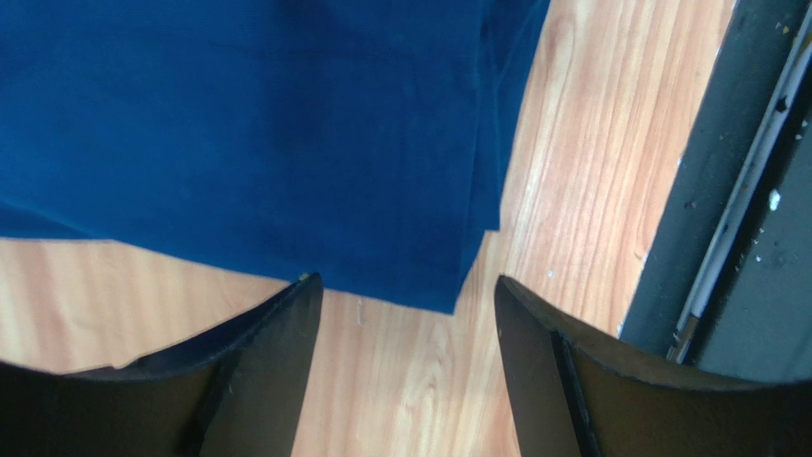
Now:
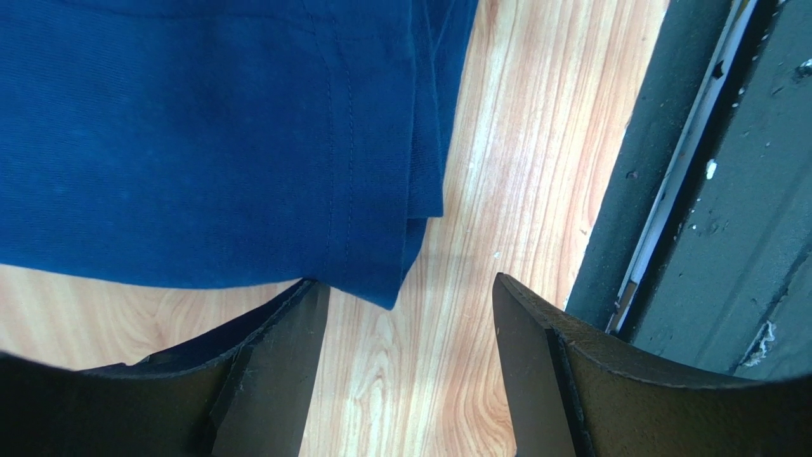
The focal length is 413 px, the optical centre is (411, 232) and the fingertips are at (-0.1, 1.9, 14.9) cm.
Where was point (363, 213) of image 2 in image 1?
[426, 225]
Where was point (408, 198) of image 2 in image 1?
[468, 213]
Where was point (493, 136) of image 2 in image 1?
[549, 161]
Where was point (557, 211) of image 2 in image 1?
[611, 235]
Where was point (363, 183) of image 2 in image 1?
[428, 198]
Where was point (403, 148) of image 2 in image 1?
[465, 168]
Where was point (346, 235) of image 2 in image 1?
[409, 245]
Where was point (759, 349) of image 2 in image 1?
out of view
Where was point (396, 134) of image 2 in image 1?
[459, 156]
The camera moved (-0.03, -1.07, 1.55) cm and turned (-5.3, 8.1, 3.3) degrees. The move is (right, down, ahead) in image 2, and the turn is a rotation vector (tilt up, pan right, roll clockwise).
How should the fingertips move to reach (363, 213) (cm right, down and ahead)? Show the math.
Match in image 1: (426, 225)
Lens distortion: small
With the camera's turn undone = (426, 225) rotated by (5.3, -8.1, -3.3) degrees = (366, 187)
Disparity in y = 187 − 213 = -26 px
Pixels from centre = 187 − 232 = -45 px
Depth = (focal length × move down − pixels from centre × move ahead) / disparity = (413 × (-1.07) − (-45) × 1.55) / (-26) = (-441.91 − (-69.75)) / (-26) = -372.16 / (-26) = 14.3 cm
Right of the camera = (x − centre x) × depth / focal length = (363 − 411) × 14.3 / 413 = -1.7 cm
Down from the camera = (y − centre y) × depth / focal length = (213 − 232) × 14.3 / 413 = -0.7 cm
From the fingertips = (right, down, depth) − fingertips = (-1.7, -0.7, 14.3) − (-0.1, 1.9, 14.9) = (-1.6, -2.6, -0.6) cm
Between the fingers? no
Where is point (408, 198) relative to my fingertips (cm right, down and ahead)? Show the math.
Match in image 1: (468, 213)
Lens distortion: small
With the camera's turn undone = (468, 213) rotated by (5.3, -8.1, -3.3) degrees = (407, 173)
Disparity in y = 173 − 198 = -25 px
Pixels from centre = 173 − 232 = -59 px
Depth = (focal length × move down − pixels from centre × move ahead) / disparity = (413 × (-1.07) − (-59) × 1.55) / (-25) = (-441.91 − (-91.45)) / (-25) = -350.46 / (-25) = 14.0 cm
Right of the camera = (x − centre x) × depth / focal length = (408 − 411) × 14.0 / 413 = -0.1 cm
Down from the camera = (y − centre y) × depth / focal length = (198 − 232) × 14.0 / 413 = -1.2 cm
From the fingertips = (right, down, depth) − fingertips = (-0.1, -1.2, 14.0) − (-0.1, 1.9, 14.9) = (0.0, -3.1, -0.9) cm
Between the fingers? no
